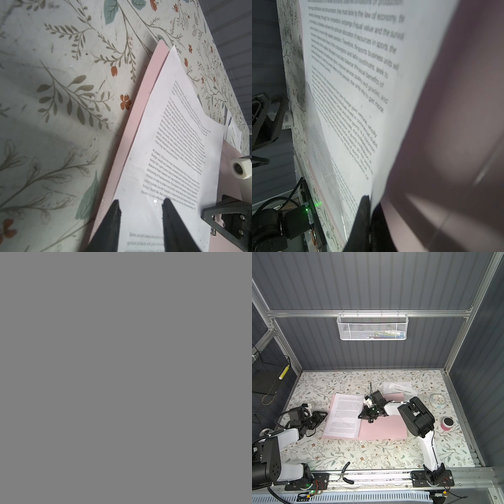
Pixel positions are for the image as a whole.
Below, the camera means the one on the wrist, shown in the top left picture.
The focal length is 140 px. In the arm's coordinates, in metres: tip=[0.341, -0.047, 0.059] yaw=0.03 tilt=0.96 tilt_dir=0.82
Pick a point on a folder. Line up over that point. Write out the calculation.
Folder: pixel (135, 122)
Going straight down, the gripper lands at: (102, 193)
Error right in the picture ≈ 0.034 m
Error up in the picture ≈ 0.063 m
Picture right, in the arm's axes = (cos(yaw), sin(yaw)) = (cos(0.03), sin(0.03)) = (1.000, 0.030)
Picture up, in the arm's axes = (-sin(yaw), cos(yaw)) = (-0.030, 1.000)
Move = error right * picture right + error up * picture up = 0.034 * (1.000, 0.030) + 0.063 * (-0.030, 1.000) = (0.032, 0.064) m
New position = tip + move = (0.341, -0.047) + (0.032, 0.064) = (0.373, 0.017) m
Length of the move = sqrt(0.032^2 + 0.064^2) = 0.072 m
Lined up before moving (within 0.02 m)? 0.072 >= 0.02, so no
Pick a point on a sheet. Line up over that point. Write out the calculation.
Sheet: pixel (179, 135)
Going straight down, the gripper lands at: (102, 193)
Error right in the picture ≈ 0.122 m
Error up in the picture ≈ 0.055 m
Picture right, in the arm's axes = (cos(yaw), sin(yaw)) = (cos(0.03), sin(0.03)) = (1.000, 0.030)
Picture up, in the arm's axes = (-sin(yaw), cos(yaw)) = (-0.030, 1.000)
Move = error right * picture right + error up * picture up = 0.122 * (1.000, 0.030) + 0.055 * (-0.030, 1.000) = (0.120, 0.059) m
New position = tip + move = (0.341, -0.047) + (0.120, 0.059) = (0.461, 0.012) m
Length of the move = sqrt(0.120^2 + 0.059^2) = 0.134 m
Lined up before moving (within 0.02 m)? 0.134 >= 0.02, so no
